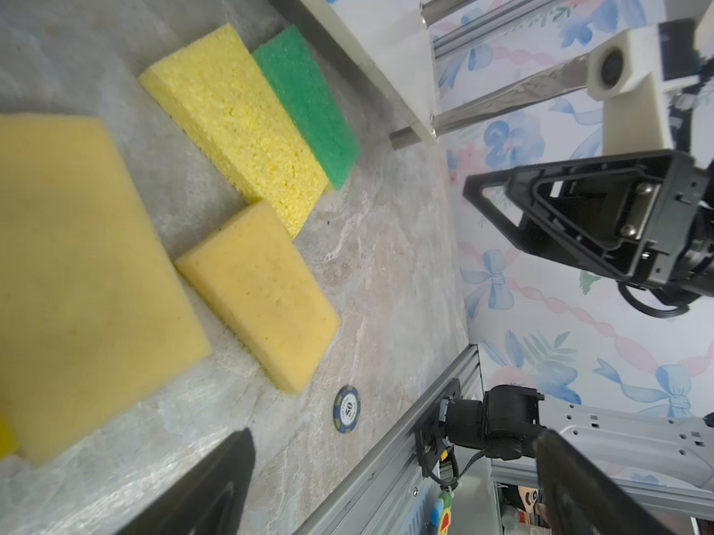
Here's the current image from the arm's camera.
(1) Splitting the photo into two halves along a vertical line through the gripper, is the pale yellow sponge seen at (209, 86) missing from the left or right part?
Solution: right
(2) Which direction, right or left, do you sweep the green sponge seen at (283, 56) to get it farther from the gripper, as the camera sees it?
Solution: left
